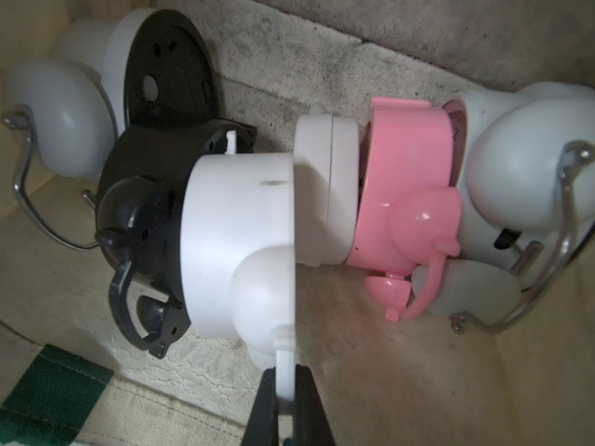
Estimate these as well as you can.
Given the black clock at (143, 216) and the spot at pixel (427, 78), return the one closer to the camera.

The black clock at (143, 216), I think.

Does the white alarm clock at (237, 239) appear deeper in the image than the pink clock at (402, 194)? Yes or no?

no

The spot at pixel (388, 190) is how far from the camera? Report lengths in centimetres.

Roughly 12.5 cm.

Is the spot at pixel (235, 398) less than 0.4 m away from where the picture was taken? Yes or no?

yes

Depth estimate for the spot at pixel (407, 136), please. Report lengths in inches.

The depth is 5.0 in.

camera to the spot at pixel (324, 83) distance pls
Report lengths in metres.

The spot at pixel (324, 83) sits about 0.201 m away.

